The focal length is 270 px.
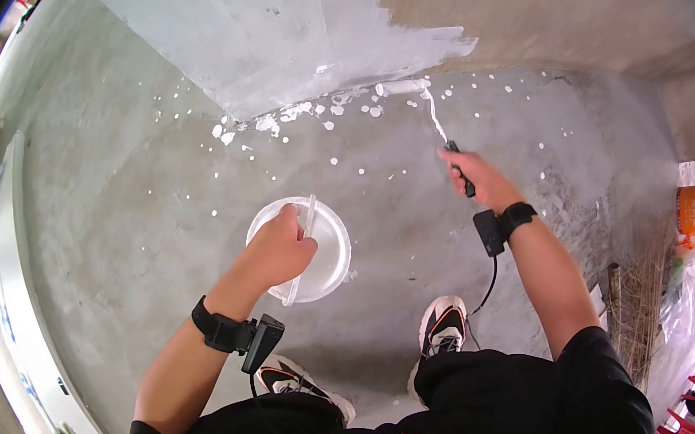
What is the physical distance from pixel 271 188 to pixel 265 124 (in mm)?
151

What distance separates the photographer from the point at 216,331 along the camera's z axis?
0.737ft

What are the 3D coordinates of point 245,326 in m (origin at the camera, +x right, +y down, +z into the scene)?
(-0.110, 0.115, 0.258)

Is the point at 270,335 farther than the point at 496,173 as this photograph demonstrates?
No

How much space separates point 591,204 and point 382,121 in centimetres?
68.8

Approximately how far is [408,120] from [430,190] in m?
0.166

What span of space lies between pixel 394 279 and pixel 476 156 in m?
0.311

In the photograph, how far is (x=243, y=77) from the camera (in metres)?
0.391

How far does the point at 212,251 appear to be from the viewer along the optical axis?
1.877 ft

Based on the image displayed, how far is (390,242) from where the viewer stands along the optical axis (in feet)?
1.907

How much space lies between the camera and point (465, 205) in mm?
580

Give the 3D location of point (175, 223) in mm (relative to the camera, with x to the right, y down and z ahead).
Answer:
(-430, 11, 581)

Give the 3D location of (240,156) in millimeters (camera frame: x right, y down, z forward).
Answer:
(-247, -141, 584)

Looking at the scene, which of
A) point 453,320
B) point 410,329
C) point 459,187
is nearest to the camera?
point 459,187

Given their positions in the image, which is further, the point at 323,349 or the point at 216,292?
the point at 323,349

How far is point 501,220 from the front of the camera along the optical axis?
371 millimetres

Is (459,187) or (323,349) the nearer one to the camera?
(459,187)

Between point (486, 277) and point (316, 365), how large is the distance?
0.462 m

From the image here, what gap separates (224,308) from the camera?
0.770 ft

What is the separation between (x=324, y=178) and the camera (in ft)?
1.911

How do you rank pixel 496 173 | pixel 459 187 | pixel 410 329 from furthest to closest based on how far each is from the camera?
pixel 410 329, pixel 459 187, pixel 496 173

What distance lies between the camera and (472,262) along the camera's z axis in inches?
22.71

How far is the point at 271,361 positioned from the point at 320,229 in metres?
0.325
